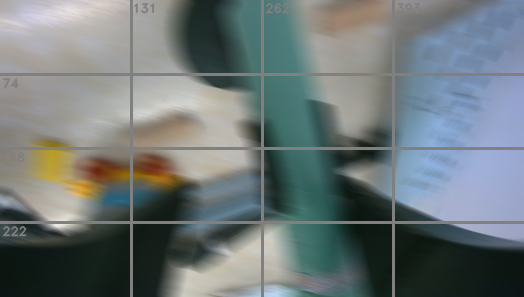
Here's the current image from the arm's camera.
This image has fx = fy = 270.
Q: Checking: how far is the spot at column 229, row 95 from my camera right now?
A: The spot at column 229, row 95 sits about 32.3 cm away.
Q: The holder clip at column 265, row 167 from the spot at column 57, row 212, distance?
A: 37.1 cm
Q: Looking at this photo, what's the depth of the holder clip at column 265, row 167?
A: That's 12.2 cm.
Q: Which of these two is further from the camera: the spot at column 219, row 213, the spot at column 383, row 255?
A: Probably the spot at column 219, row 213.
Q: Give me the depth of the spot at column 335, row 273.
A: 12.6 cm from the camera.
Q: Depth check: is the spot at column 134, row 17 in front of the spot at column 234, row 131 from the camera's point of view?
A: yep
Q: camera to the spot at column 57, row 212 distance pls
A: Around 35.3 cm.
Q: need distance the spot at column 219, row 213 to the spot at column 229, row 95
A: Around 17.7 cm, point to point.
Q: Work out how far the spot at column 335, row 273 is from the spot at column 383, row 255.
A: Estimated: 3.9 cm.
